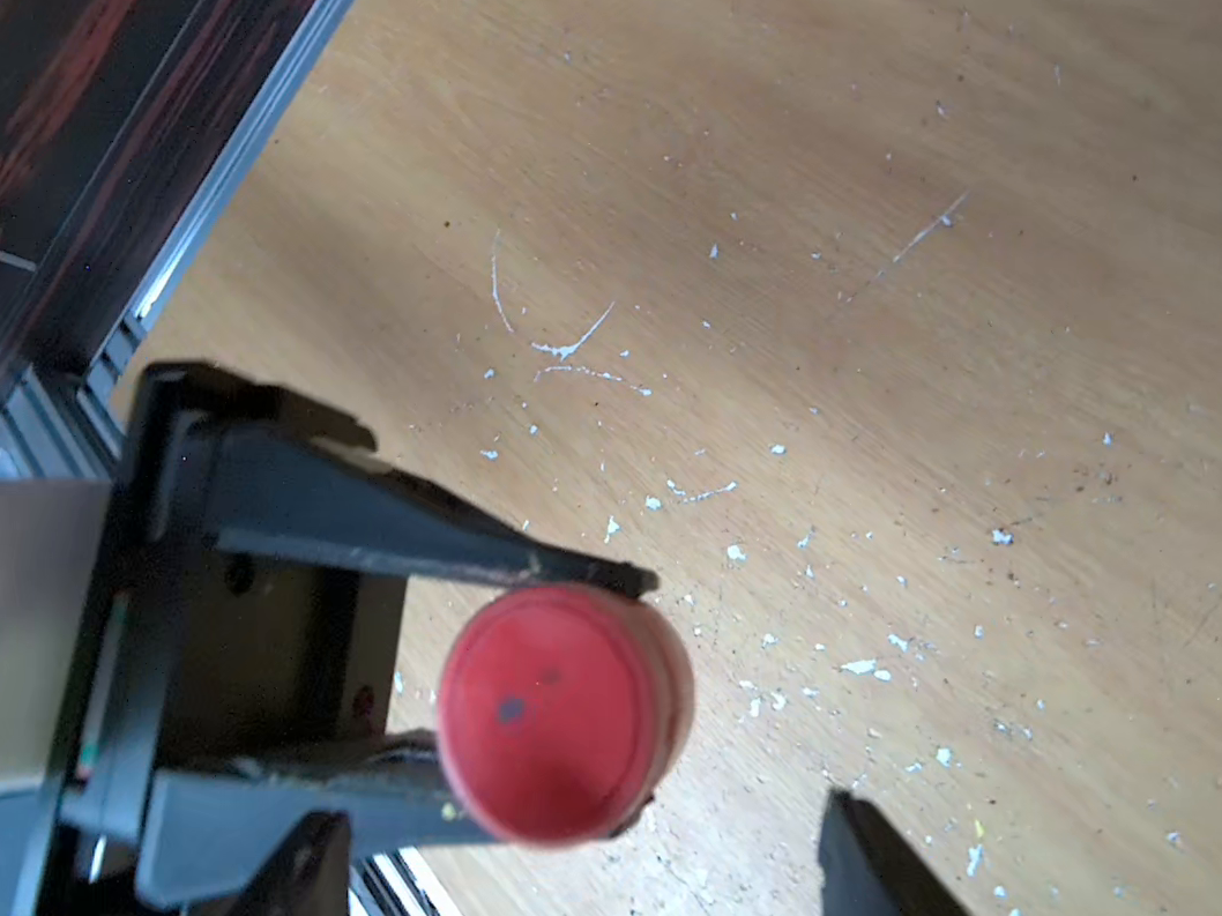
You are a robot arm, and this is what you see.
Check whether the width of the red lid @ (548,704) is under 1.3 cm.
No.

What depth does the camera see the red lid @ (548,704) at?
Roughly 10.4 cm.

